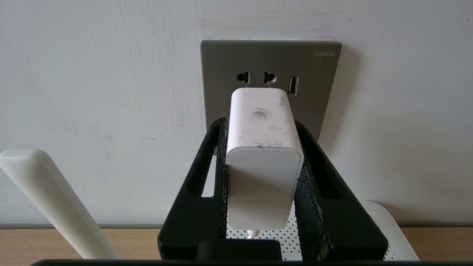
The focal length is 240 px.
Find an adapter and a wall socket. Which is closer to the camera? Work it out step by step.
Adapter: at (263, 159), depth ≈ 9.3 cm
Wall socket: at (270, 63), depth ≈ 14.9 cm
Comparison: 9.3 < 14.9
Closer: adapter
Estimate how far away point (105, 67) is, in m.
0.156
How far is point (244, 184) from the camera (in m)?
0.101
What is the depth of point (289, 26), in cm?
14.1
